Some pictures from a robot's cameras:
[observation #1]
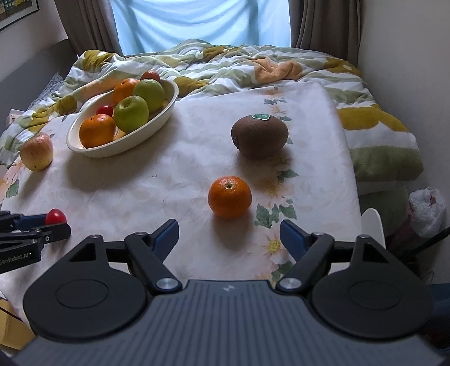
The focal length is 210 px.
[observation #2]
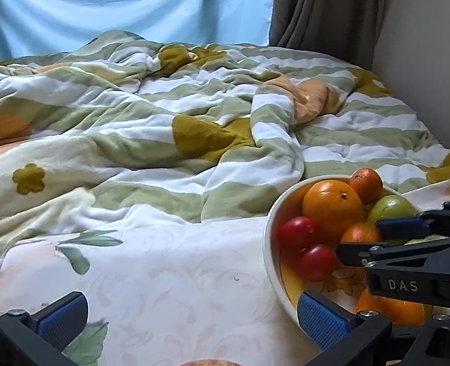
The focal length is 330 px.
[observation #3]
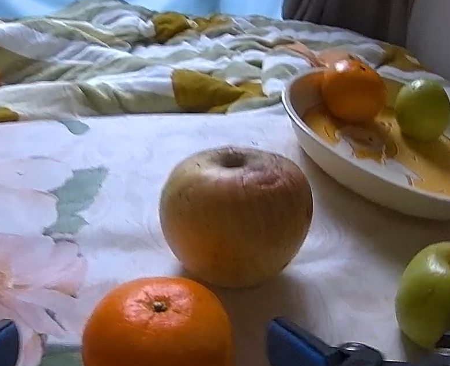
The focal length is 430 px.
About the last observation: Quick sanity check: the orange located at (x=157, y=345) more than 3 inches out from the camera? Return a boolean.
true
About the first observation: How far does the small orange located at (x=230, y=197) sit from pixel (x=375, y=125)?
It comes to 16.1 inches.
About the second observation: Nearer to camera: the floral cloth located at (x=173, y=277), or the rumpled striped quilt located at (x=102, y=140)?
That's the floral cloth.
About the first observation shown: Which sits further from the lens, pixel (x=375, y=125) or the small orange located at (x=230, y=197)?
The more distant is pixel (x=375, y=125).
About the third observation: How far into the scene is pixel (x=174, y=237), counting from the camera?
7.3 inches, roughly.
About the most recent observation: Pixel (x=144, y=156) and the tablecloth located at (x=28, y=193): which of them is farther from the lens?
Pixel (x=144, y=156) sits farther back.
